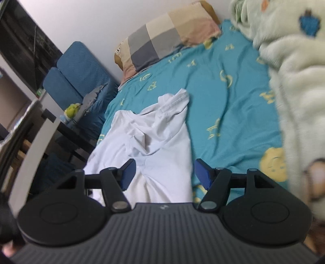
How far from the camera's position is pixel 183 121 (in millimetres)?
385

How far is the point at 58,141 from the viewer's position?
1.237m

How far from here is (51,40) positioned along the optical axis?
0.999 metres

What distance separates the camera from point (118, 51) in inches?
41.14

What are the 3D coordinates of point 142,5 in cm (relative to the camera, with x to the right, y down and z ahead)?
(-17.5, -92.9, 86.3)

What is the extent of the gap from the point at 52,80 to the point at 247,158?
1712 mm

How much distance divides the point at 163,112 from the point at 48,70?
70.28 inches

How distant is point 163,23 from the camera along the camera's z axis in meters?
0.819

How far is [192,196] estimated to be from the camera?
263 millimetres

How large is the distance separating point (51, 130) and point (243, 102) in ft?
3.120

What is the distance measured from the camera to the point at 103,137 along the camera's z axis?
669 mm

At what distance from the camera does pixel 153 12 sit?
90.2cm

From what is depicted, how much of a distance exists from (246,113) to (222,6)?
1051 millimetres

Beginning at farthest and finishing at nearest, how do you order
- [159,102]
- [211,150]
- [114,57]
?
[114,57]
[159,102]
[211,150]

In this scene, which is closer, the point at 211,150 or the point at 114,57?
the point at 211,150

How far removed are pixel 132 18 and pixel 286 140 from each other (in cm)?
124.3

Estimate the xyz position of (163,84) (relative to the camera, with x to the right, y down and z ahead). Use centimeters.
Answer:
(-1.1, -18.2, 62.2)

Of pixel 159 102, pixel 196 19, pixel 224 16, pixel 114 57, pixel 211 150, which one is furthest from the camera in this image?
pixel 114 57

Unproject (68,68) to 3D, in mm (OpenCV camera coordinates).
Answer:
(-939, -568, 1167)

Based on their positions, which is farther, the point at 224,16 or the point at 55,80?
the point at 55,80

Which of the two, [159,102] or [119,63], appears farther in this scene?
[119,63]

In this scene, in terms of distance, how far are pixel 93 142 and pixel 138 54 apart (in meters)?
0.841

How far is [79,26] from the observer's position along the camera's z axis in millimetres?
954
